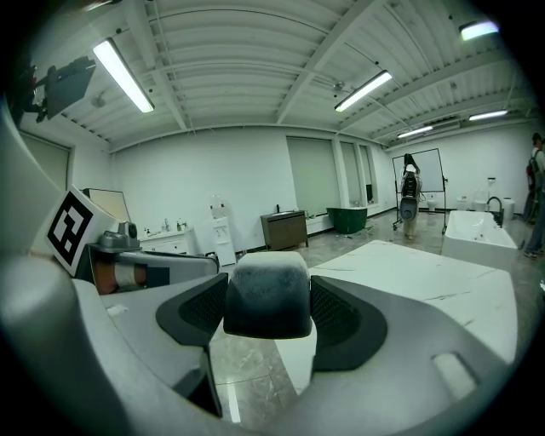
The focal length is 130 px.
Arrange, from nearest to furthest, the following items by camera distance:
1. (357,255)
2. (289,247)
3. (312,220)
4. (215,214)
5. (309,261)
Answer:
1. (357,255)
2. (309,261)
3. (215,214)
4. (289,247)
5. (312,220)

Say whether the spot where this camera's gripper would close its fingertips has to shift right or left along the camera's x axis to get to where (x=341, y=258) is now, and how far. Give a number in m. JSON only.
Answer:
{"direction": "right", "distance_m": 0.333}

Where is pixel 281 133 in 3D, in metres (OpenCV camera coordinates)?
(0.245, -1.893, 2.692)

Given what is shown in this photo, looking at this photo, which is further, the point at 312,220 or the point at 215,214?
the point at 312,220

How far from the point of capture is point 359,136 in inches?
123.42

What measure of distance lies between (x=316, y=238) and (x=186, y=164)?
10.401ft

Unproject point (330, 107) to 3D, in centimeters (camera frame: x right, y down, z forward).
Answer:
(128.5, -230.1, 214.4)

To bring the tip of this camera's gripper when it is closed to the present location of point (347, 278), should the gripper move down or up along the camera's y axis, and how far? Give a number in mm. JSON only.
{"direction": "down", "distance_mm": 173}

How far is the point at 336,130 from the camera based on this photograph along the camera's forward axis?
2880 mm

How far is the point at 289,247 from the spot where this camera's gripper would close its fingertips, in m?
2.563

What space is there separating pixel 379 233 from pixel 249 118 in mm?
3696

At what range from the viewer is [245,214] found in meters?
2.557

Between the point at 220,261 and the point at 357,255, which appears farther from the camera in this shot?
the point at 220,261

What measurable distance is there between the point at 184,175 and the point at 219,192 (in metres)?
0.785

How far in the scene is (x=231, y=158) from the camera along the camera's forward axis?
95.36 inches

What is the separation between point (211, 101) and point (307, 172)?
256.3cm

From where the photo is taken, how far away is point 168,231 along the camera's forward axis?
210.3 cm

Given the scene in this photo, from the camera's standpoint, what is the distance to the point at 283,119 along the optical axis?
246.7 centimetres

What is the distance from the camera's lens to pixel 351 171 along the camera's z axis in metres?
3.527

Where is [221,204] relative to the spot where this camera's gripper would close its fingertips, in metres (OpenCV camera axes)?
(-0.871, -0.235, 2.116)

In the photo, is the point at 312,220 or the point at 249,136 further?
the point at 312,220

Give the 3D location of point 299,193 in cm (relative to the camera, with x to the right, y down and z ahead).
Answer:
(68.9, -51.6, 305.8)

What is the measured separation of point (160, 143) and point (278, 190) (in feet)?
8.989

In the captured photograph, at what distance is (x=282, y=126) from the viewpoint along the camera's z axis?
2.690m

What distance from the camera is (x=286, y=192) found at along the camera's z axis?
2780 mm

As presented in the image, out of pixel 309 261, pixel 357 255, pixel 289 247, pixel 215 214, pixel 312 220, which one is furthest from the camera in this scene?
pixel 312 220

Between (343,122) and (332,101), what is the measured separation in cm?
101.7
